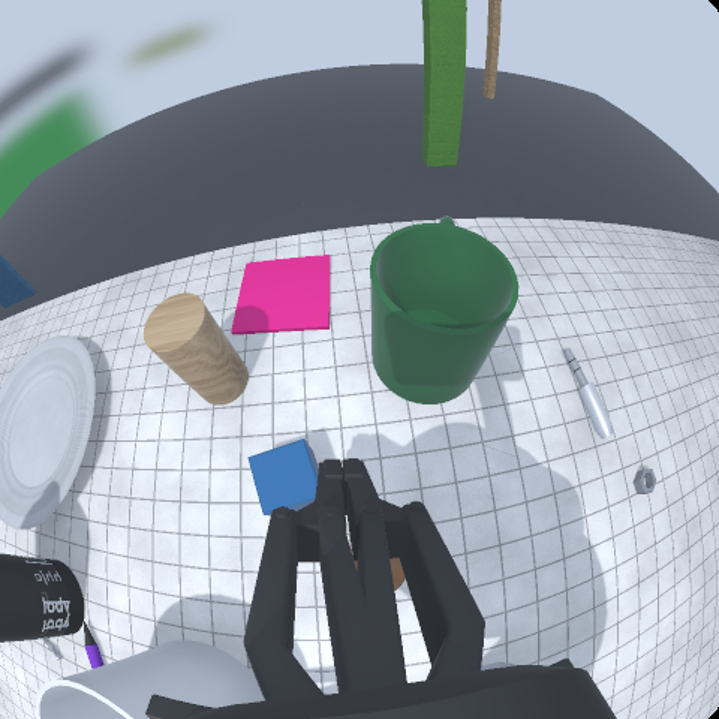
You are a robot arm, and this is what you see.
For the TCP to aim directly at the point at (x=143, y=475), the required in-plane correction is 129mm to the left and 37mm down.
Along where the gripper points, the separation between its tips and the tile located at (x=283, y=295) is 124mm.
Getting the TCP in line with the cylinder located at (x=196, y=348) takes 71mm to the left and 53mm up.
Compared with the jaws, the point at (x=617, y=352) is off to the right.
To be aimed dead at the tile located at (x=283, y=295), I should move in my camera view up.
